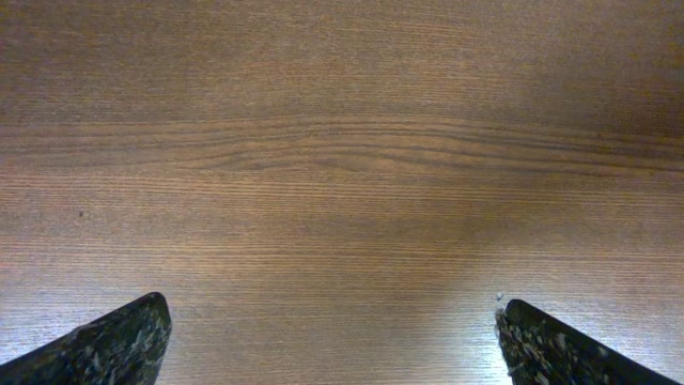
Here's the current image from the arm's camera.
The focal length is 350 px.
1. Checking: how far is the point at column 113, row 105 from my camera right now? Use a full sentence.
Measured from the camera, the point at column 113, row 105 is 25.0 centimeters away.
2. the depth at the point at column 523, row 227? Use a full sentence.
The point at column 523, row 227 sits 27.4 centimeters from the camera.
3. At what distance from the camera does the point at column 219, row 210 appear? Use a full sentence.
The point at column 219, row 210 appears at a camera distance of 25.5 centimeters.
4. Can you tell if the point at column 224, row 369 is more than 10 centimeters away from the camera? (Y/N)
Y
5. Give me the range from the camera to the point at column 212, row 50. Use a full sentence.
The point at column 212, row 50 has a depth from the camera of 25.7 centimeters.
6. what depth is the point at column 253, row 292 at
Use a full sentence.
The distance between the lens and the point at column 253, row 292 is 25.6 centimeters.
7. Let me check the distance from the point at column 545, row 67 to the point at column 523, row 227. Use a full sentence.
The point at column 545, row 67 and the point at column 523, row 227 sit about 13.0 centimeters from each other.
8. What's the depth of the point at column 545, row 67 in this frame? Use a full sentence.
The distance from the camera to the point at column 545, row 67 is 27.8 centimeters.
